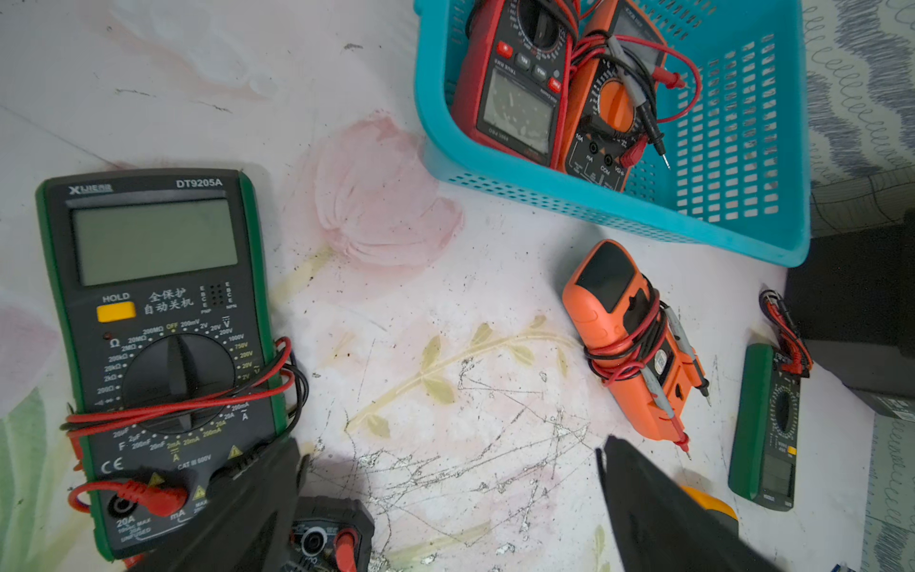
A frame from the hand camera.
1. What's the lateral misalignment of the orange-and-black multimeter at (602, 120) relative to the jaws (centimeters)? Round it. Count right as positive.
+12
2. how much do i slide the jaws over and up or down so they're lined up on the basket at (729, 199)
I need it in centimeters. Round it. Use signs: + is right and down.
[+27, -1]
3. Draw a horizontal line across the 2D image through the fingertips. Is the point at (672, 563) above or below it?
below
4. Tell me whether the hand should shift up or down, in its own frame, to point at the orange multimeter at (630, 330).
down
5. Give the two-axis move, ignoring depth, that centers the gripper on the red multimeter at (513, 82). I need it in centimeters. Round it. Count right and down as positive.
[+4, -10]
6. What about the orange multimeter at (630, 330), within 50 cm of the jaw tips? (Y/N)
Y
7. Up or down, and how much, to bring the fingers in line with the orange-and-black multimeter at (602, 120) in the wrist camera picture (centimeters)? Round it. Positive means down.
-8
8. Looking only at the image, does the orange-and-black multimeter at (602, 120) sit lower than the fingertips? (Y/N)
N
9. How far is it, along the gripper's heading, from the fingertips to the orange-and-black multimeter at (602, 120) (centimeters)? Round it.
22
